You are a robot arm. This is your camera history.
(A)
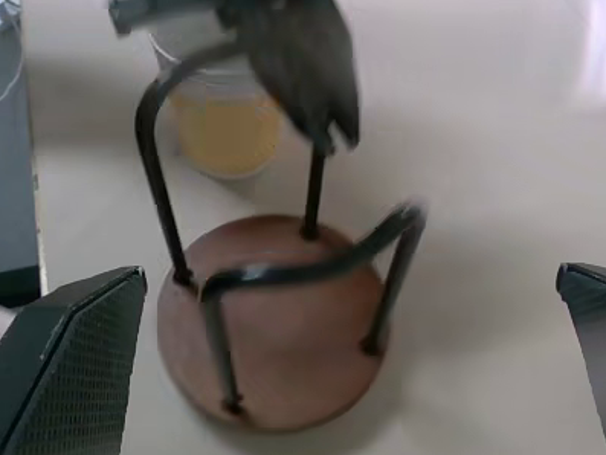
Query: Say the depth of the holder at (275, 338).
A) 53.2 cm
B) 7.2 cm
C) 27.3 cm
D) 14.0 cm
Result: C)
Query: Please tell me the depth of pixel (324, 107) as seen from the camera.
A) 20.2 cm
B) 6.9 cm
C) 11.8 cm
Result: A)
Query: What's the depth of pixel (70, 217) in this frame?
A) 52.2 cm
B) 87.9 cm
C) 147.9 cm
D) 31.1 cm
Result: D)
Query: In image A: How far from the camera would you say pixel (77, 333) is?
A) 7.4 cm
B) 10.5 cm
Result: A)
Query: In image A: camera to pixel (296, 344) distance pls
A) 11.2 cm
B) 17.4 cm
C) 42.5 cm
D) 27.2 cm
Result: D)
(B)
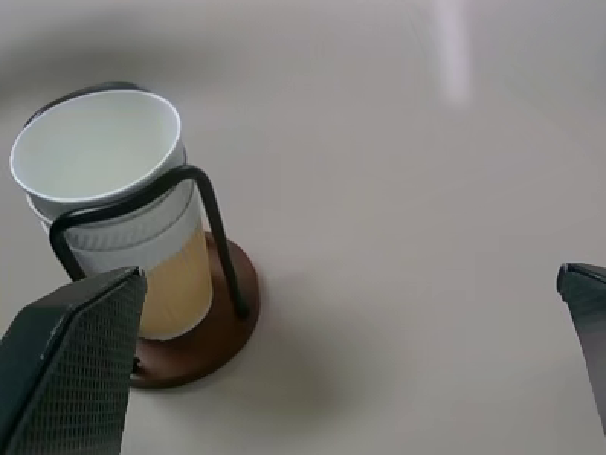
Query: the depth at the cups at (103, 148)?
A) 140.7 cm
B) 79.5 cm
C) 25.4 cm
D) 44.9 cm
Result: C)
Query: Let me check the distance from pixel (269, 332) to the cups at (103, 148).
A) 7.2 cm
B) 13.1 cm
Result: B)
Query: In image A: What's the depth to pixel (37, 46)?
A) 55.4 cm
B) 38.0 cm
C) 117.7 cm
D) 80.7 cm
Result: B)
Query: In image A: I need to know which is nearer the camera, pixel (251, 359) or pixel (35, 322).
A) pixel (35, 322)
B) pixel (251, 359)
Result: A)
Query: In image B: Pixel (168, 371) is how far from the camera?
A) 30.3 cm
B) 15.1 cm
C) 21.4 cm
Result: A)
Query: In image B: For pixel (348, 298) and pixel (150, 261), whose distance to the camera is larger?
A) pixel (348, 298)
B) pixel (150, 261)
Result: A)
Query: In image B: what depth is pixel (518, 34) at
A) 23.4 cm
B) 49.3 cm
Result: B)
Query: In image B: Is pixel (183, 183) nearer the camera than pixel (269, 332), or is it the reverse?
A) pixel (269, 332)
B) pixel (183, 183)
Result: B)
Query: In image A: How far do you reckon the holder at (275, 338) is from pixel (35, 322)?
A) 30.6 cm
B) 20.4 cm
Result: B)
